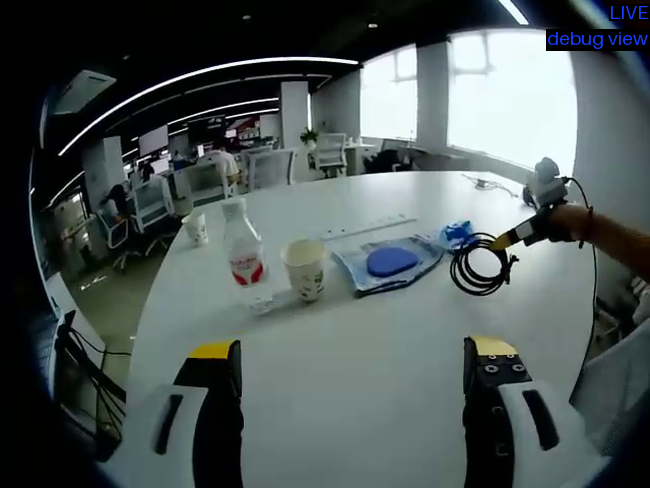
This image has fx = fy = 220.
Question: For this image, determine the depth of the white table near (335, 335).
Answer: Roughly 27.7 centimeters from the viewpoint.

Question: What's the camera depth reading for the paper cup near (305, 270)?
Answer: Around 29.3 centimeters.

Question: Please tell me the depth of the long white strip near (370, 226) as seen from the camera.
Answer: 56.7 centimeters.

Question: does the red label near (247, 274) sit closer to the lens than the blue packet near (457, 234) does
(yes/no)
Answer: yes

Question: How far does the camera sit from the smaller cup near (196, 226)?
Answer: Somewhere near 47.4 centimeters.

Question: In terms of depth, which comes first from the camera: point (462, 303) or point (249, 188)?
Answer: Point (462, 303), it seems.

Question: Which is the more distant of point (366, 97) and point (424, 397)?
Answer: The farther one is point (366, 97).

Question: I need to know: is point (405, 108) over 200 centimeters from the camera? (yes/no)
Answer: yes

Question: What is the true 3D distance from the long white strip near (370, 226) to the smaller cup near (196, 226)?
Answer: I get 47.9 centimeters.

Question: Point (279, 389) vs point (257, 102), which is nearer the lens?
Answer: I'd say point (279, 389).

